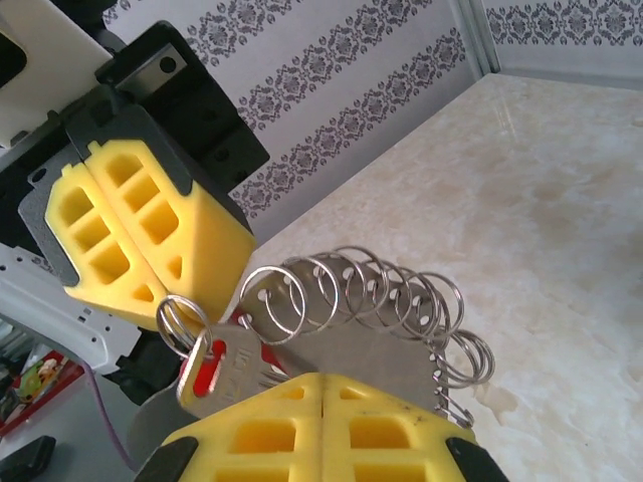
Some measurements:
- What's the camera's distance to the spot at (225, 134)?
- About 17.2 cm
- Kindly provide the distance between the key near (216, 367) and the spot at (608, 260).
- About 42.6 cm
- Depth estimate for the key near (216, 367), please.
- About 11.0 cm
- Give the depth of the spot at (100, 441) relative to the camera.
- About 62.8 cm
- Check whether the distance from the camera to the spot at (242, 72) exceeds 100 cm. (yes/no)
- No
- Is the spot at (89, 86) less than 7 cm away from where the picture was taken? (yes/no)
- No
